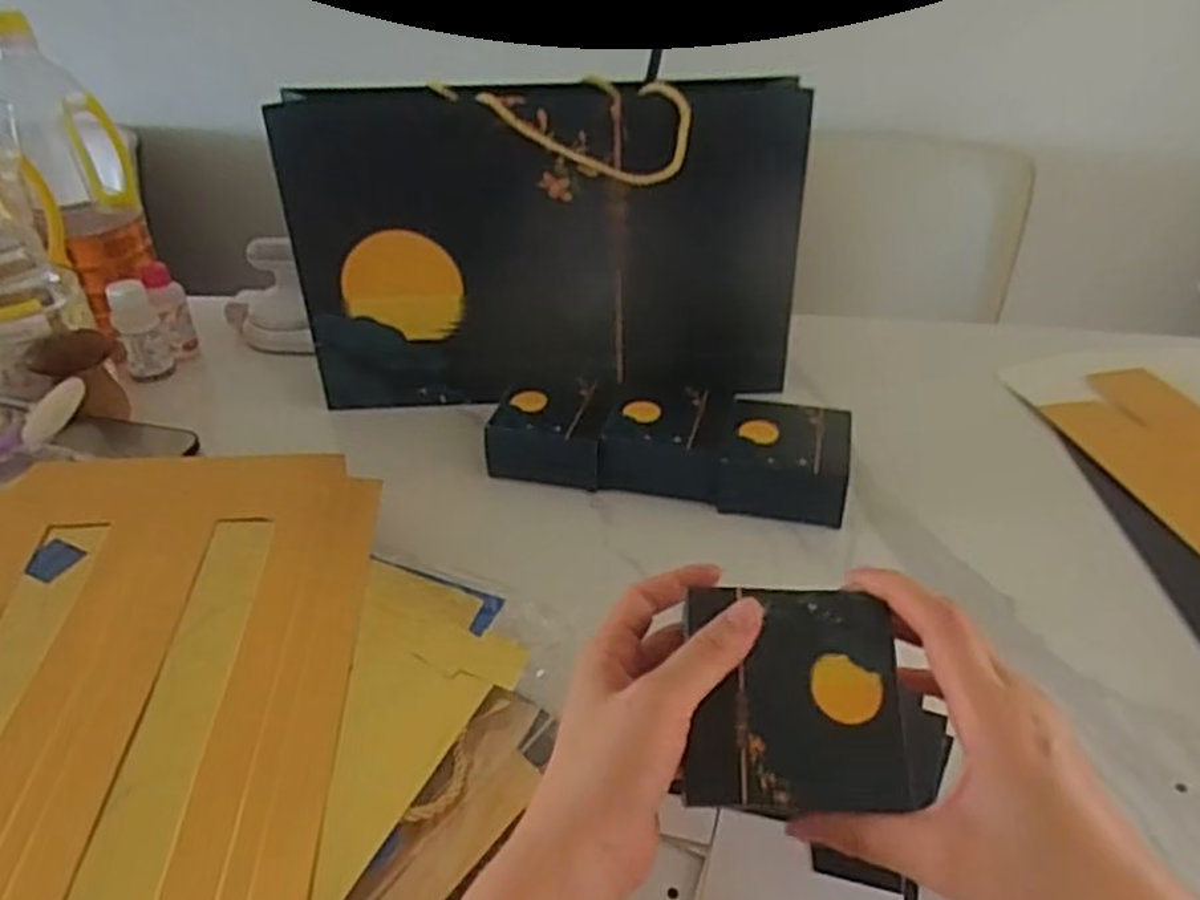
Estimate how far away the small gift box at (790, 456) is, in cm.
61.2
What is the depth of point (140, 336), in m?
0.712
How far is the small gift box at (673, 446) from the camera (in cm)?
63.2
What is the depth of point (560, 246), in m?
0.630
